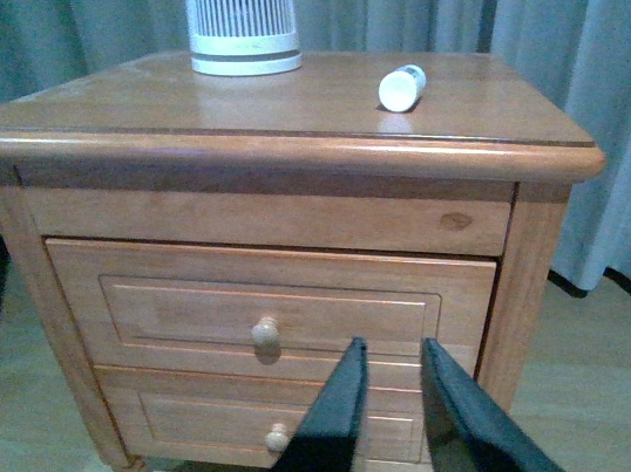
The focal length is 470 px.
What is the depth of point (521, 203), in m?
0.333
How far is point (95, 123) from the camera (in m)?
0.346
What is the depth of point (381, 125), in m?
0.334
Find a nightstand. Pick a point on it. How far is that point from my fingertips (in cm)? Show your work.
Where the fingertips would meet: pixel (388, 355), depth ≈ 10.0 cm
Nightstand: pixel (271, 214), depth ≈ 35.7 cm
Ahead = object depth - fingertip depth = 35.7 - 10.0 = 25.7 cm
Right of the fingertips ≈ -6.9 cm
Down from the fingertips ≈ -5.0 cm
Straight-line distance = sqrt(ahead^2 + right^2 + down^2) = sqrt(25.7^2 + (-6.9)^2 + (-5.0)^2) = 27.1 cm
